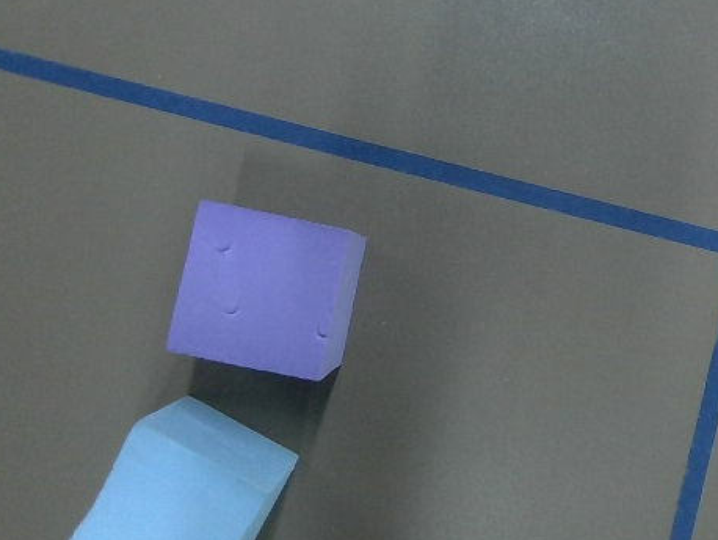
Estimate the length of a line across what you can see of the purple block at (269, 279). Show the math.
Physical span ≈ 6.0 cm
Endpoints: (251, 368), (282, 217)
Span in the image = √((282 − 251)² + (368 − 217)²) = 154 px
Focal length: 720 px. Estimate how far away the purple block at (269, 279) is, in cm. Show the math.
Distance = focal length × physical span ÷ span in the image = 720 × 6.0 ÷ 154 = 28.1 cm
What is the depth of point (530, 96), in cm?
35.1
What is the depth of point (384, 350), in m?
0.342
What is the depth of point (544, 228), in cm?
34.7
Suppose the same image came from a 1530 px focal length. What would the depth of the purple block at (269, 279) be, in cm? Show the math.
Distance = focal length × physical span ÷ span in the image = 1530 × 6.0 ÷ 154 = 59.6 cm
